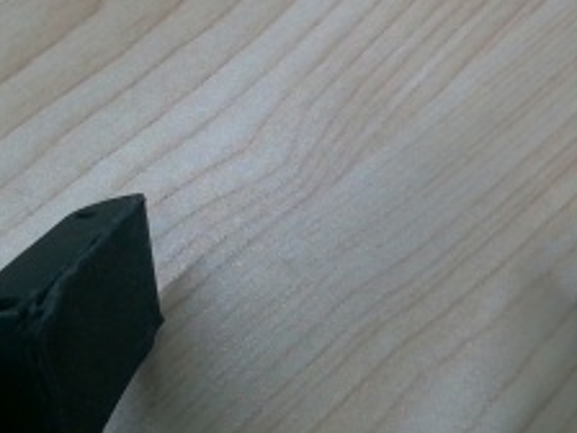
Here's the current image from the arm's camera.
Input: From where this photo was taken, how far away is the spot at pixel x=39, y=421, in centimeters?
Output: 6.8 centimeters
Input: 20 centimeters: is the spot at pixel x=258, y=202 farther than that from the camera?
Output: No
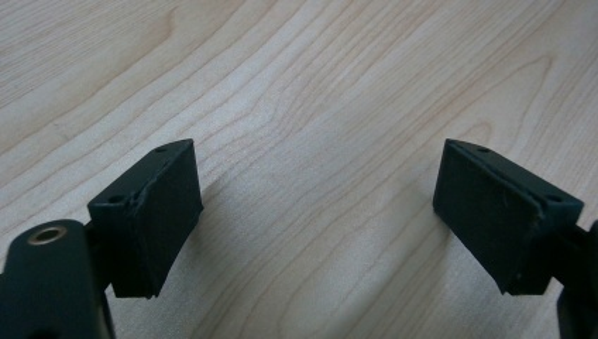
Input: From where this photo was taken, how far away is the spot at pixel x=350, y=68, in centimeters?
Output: 13.1 centimeters
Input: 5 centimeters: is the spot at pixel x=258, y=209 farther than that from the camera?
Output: Yes
